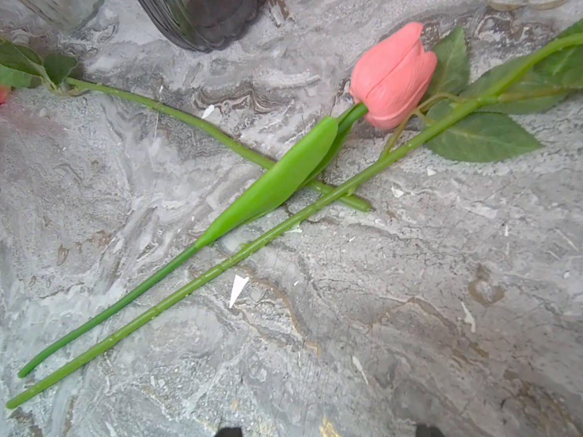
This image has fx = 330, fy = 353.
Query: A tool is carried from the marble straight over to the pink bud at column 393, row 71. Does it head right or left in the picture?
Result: Left
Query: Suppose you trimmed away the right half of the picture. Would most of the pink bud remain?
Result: No
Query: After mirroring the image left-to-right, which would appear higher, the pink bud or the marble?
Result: The pink bud
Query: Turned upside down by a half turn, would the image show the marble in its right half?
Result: No
